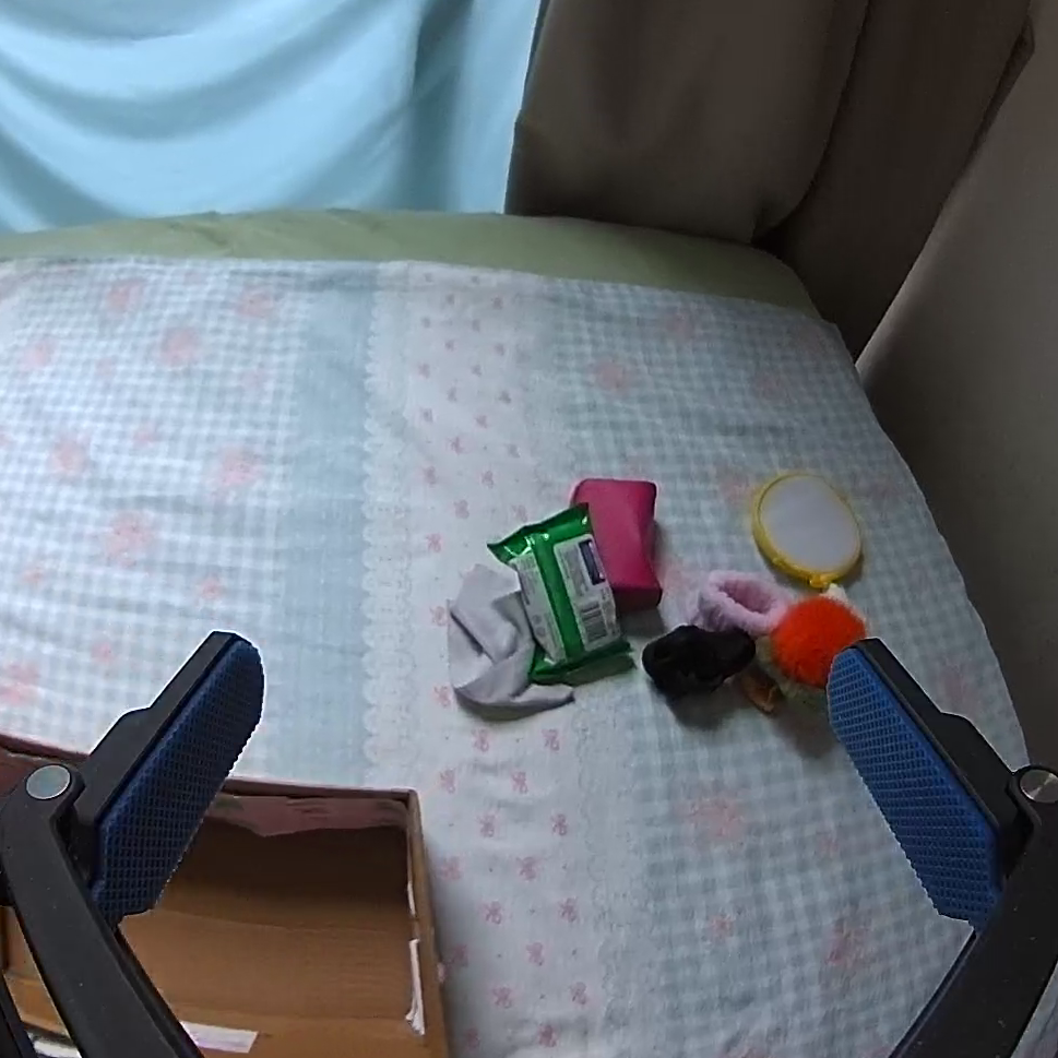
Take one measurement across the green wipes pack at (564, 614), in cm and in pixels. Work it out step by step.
Physical size ~ 11.0 cm
Endpoints: (537, 523), (580, 669)
Size in pixels = sqrt((580 - 537)**2 + (669 - 523)**2) = 152 px
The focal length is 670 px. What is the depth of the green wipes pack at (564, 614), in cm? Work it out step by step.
Depth = focal length * physical size / size in pixels = 670 * 11.0 / 152 = 48.5 cm
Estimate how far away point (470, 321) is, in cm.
66.0
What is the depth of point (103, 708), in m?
0.38
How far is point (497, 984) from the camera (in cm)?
32.1
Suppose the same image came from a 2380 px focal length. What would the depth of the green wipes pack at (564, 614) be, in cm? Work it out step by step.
Depth = focal length * physical size / size in pixels = 2380 * 11.0 / 152 = 172.2 cm
